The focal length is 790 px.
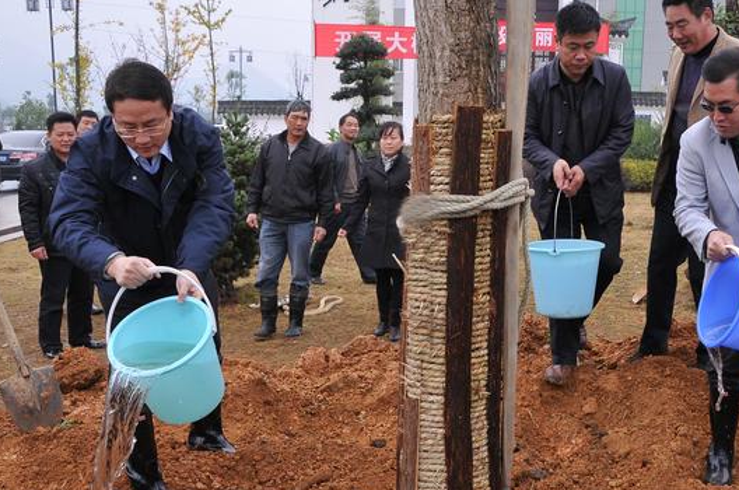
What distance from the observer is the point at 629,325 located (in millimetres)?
5898

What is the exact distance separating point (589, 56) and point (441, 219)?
1970mm

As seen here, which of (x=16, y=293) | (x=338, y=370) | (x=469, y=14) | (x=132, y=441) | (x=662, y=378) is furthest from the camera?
(x=16, y=293)

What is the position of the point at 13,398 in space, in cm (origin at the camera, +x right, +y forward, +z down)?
(-174, 402, 75)

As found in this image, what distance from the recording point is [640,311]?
6.39m

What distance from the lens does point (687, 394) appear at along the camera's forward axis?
3563mm

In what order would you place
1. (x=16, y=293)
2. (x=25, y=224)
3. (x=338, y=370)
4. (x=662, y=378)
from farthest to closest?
(x=16, y=293)
(x=25, y=224)
(x=338, y=370)
(x=662, y=378)

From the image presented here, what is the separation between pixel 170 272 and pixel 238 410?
137 cm

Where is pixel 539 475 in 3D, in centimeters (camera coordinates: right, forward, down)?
(69, 321, 93)

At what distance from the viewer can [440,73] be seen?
221cm

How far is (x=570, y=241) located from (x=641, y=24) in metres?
43.3

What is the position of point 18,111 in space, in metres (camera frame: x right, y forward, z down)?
(-18.68, 43.40, -7.15)

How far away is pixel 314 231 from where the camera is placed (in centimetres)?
640

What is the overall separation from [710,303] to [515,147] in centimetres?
106

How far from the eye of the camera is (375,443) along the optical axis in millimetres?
3622

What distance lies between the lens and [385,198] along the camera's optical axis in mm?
6265

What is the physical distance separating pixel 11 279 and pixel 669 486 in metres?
8.05

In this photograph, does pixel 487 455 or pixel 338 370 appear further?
pixel 338 370

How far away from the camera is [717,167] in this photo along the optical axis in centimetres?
295

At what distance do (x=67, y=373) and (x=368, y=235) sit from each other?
2480mm

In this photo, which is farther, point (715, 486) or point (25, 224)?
point (25, 224)

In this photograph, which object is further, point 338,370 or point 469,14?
point 338,370

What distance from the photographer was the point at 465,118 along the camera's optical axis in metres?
2.15
